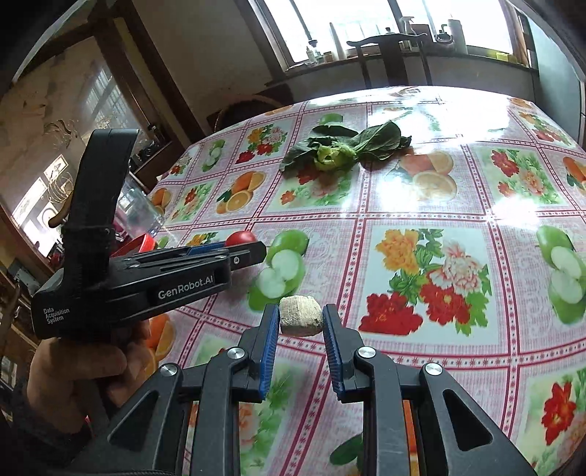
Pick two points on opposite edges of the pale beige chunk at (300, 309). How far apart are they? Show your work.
Real size ≈ 2.2 cm
Endpoints: (299, 295), (302, 336)
Apparent size = √((302 - 299)² + (336 - 295)²) = 41 px
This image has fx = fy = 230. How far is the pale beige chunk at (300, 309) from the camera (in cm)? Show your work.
Distance = focal length × real size / apparent size = 230 × 2.2 / 41 = 12.3 cm
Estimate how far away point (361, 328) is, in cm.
13.8
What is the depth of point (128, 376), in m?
0.102
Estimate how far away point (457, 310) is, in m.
0.117
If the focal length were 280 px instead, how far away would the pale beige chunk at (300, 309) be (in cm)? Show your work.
Distance = focal length × real size / apparent size = 280 × 2.2 / 41 = 15.0 cm
